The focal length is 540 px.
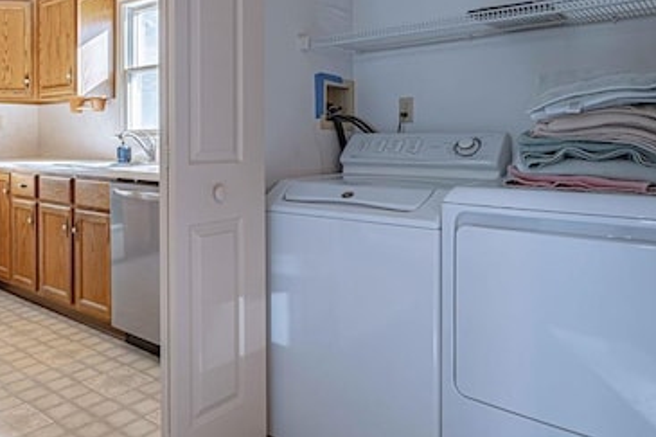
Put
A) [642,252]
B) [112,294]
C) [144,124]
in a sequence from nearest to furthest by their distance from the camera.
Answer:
[642,252] < [112,294] < [144,124]

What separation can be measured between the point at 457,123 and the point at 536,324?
977 mm

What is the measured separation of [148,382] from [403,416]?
1.33 m

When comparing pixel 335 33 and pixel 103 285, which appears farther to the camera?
pixel 103 285

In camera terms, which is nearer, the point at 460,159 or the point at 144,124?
the point at 460,159

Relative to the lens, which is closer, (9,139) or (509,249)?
(509,249)

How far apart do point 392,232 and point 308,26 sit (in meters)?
0.99

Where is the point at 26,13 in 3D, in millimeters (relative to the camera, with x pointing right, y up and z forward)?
(-2314, 1568, 3887)

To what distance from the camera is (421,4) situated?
2.18 meters

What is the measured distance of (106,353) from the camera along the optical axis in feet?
9.19

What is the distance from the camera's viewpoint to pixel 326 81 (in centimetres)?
221

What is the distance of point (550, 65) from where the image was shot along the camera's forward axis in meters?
1.92

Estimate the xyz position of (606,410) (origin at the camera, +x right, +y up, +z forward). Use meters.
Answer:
(0.64, -0.44, 1.35)

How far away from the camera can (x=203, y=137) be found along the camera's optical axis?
1622 mm

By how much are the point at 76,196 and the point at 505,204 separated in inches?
99.1

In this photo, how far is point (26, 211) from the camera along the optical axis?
3.44m

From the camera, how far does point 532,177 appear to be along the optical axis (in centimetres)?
154

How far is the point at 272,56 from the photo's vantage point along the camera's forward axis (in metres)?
1.95

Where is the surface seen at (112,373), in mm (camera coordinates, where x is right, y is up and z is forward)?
(-1009, -711, 2566)

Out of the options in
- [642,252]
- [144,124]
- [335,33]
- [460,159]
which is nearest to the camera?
[642,252]

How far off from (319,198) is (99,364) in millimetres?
1577

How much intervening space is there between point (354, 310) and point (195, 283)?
496 millimetres

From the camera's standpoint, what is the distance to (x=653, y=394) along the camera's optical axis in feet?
4.22
